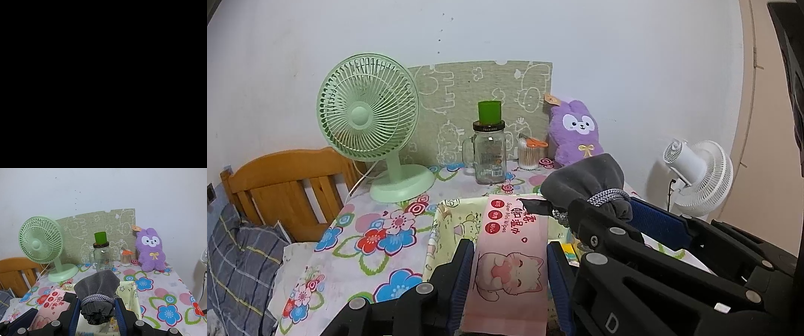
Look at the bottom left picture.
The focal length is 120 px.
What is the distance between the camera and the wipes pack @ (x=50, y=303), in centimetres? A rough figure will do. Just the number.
13
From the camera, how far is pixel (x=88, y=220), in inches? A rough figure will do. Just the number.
23
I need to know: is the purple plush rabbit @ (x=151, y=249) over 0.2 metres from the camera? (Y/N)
Y.
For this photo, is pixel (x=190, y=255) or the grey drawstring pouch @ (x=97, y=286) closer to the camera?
grey drawstring pouch @ (x=97, y=286)
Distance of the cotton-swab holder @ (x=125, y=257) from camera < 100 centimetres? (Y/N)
Y.
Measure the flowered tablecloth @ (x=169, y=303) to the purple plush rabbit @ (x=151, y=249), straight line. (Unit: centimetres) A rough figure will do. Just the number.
26
